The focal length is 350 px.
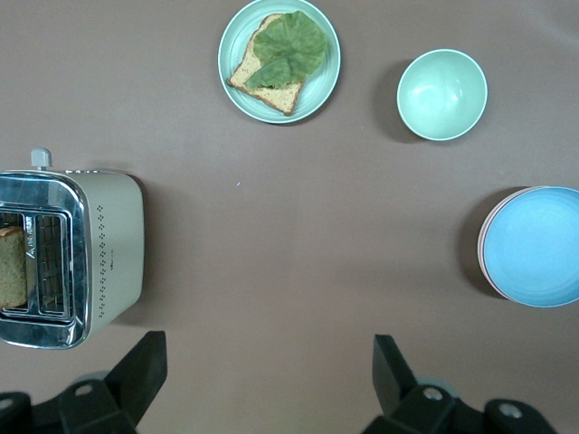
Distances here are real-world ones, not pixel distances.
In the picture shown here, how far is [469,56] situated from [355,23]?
0.606 feet

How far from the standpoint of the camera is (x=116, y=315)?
1.860 ft

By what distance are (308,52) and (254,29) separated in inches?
3.92

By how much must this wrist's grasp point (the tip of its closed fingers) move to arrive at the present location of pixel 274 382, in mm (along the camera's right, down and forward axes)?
(-23, 246, 500)

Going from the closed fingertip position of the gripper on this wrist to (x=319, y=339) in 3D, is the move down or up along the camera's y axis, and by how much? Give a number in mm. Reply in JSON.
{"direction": "down", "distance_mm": 157}

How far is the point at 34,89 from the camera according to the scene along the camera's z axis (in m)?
0.615

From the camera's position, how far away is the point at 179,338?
2.179 feet

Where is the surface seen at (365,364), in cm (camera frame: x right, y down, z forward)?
(13.6, 26.7, 64.7)

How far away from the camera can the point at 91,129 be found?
2.032 feet

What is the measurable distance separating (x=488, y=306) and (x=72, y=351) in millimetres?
788

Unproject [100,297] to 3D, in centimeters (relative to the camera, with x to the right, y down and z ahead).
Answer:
(-27.8, 11.1, 50.6)

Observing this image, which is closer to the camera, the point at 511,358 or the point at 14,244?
the point at 14,244

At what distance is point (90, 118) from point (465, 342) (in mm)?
782

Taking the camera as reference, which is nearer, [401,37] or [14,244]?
[14,244]

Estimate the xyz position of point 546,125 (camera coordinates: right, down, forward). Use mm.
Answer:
(419, -158, 572)

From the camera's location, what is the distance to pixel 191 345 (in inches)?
26.17

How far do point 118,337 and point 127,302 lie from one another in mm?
134

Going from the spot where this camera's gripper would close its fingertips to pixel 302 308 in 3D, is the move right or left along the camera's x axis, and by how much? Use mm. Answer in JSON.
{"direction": "right", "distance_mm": 29}

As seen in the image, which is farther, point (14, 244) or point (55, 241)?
point (55, 241)

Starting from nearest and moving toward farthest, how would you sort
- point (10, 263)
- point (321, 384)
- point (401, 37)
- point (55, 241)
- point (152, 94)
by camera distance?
point (10, 263) → point (55, 241) → point (401, 37) → point (152, 94) → point (321, 384)

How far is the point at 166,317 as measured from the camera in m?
0.660

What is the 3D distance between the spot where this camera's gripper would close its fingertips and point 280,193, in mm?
463

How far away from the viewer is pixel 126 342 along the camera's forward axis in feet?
2.204

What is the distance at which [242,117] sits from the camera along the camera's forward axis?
0.601 metres

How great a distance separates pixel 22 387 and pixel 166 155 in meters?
0.557

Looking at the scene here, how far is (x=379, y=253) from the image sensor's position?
0.618 metres

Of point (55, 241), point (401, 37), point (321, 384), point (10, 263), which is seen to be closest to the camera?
point (10, 263)
